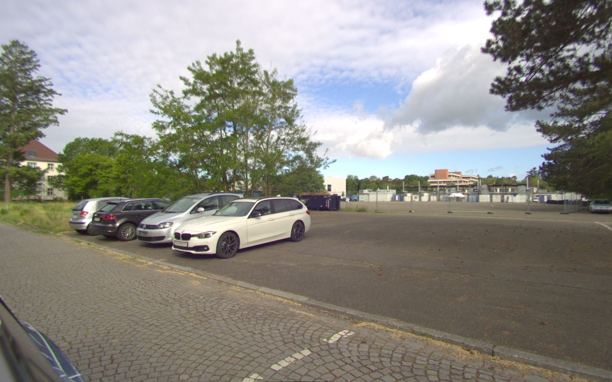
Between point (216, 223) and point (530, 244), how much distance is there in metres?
8.35

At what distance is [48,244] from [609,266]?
15453 mm

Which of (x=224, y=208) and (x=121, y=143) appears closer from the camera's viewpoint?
(x=224, y=208)

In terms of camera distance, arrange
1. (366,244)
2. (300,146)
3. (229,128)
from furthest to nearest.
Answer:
1. (300,146)
2. (229,128)
3. (366,244)

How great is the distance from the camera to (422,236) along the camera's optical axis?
10503 millimetres

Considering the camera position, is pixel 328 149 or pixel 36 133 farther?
pixel 36 133

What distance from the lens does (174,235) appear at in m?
8.00

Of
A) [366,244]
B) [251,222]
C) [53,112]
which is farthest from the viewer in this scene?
[53,112]

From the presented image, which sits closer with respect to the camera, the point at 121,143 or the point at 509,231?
the point at 509,231

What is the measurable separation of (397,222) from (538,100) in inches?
304

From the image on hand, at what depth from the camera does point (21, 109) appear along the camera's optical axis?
60786mm

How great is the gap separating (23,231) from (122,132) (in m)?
6.65

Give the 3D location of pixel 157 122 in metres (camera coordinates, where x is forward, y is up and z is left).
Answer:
(17.96, 3.72, 8.10)

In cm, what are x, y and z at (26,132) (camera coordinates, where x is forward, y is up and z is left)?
(5868, 1027, 5070)

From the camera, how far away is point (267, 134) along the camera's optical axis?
70.2 ft

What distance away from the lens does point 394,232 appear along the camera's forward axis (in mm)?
11613

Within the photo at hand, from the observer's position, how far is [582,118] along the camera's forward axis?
3714 cm

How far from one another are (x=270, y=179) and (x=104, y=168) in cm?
6564

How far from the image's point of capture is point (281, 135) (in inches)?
868

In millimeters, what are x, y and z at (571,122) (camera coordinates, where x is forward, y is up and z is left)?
(37867, 7839, -32232)

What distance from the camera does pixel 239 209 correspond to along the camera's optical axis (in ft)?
33.2

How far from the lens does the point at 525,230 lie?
11300 millimetres

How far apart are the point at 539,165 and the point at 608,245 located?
36.1 meters
